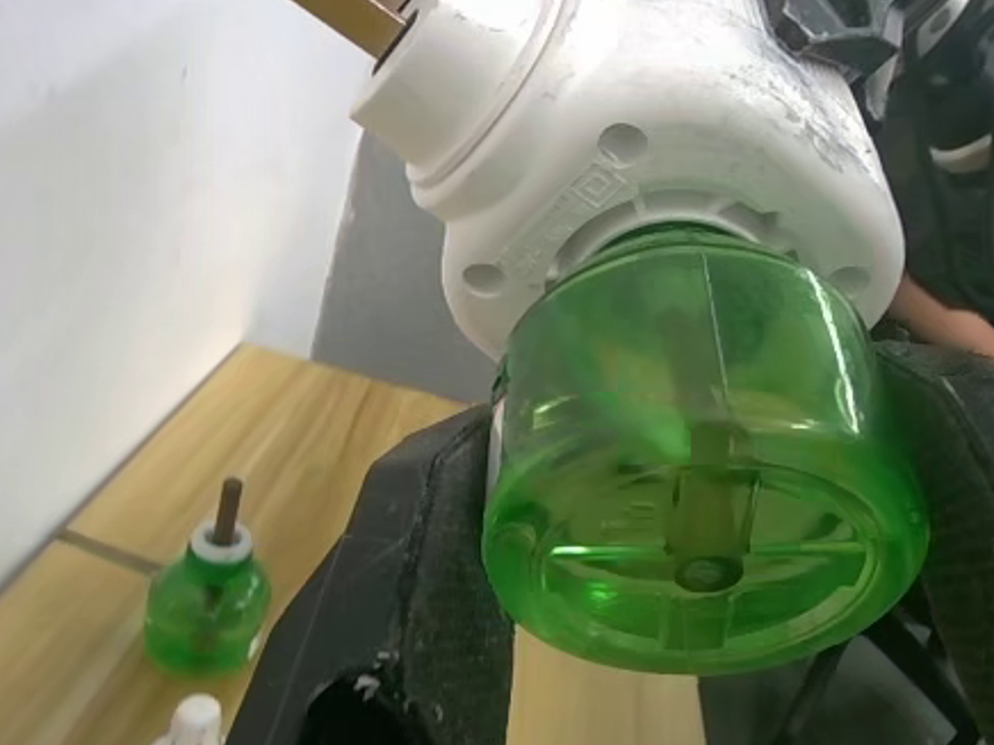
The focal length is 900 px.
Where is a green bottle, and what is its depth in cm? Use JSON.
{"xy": [705, 497], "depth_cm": 8.3}
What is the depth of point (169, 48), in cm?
42.1
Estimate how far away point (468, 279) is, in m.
0.110
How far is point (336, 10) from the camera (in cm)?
10.4
